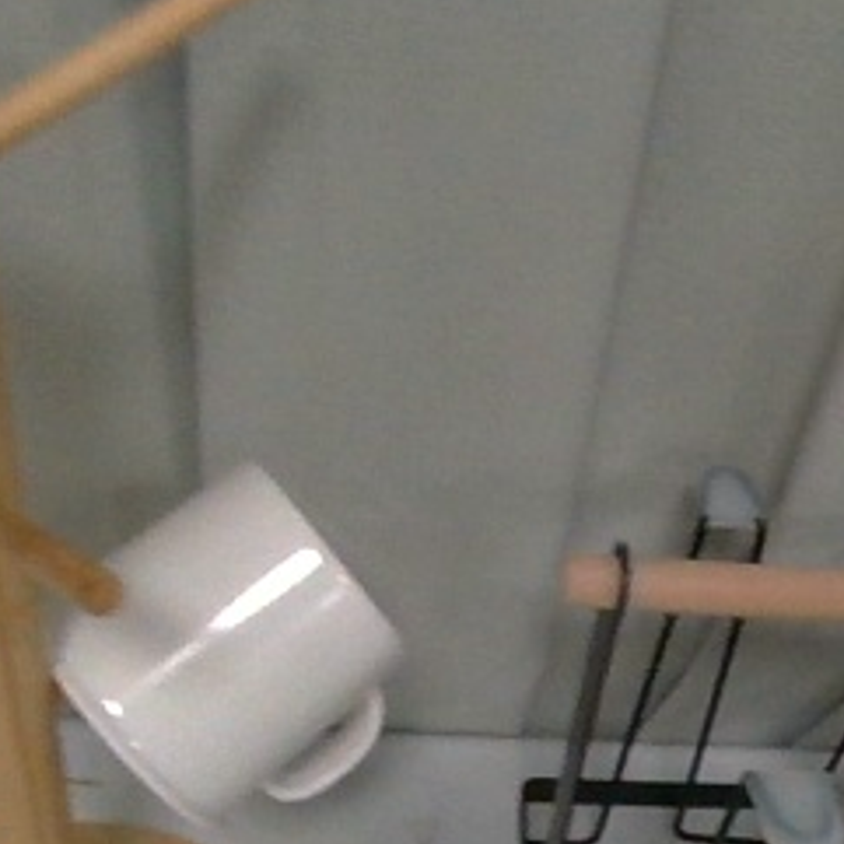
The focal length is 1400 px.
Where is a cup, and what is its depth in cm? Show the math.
Location: (232, 674)
Opposite edges: (120, 754), (344, 568)
Span in pixels = sqrt((344 - 120)**2 + (754 - 568)**2) = 291 px
Actual span ~ 6.5 cm
Distance from the camera = focal length * actual span / span in pixels = 1400 * 6.5 / 291 = 31.3 cm
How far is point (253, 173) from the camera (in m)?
0.31
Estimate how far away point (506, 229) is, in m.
0.33
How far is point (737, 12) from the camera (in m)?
0.31
